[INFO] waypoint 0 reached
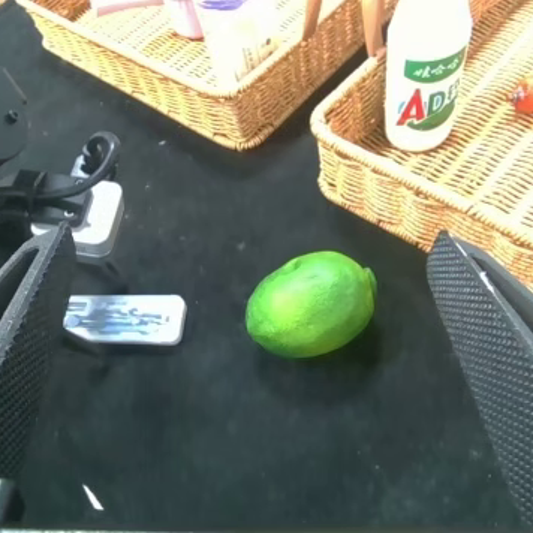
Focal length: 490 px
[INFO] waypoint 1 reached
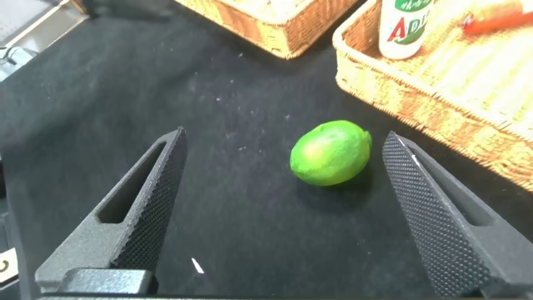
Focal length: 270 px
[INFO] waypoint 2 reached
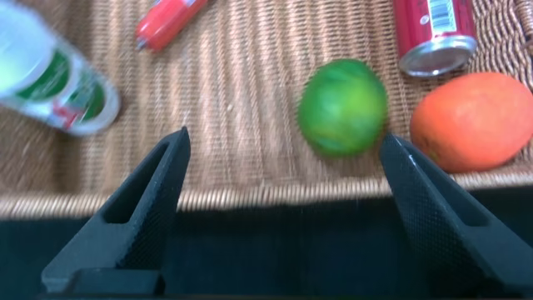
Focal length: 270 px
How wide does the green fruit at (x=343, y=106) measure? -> around 6.9 centimeters
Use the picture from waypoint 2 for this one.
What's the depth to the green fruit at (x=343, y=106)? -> around 19.2 centimeters
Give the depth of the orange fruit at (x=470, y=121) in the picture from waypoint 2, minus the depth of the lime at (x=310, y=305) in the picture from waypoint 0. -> -10.7 centimeters
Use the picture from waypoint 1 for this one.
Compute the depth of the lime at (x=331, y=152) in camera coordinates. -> around 25.6 centimeters
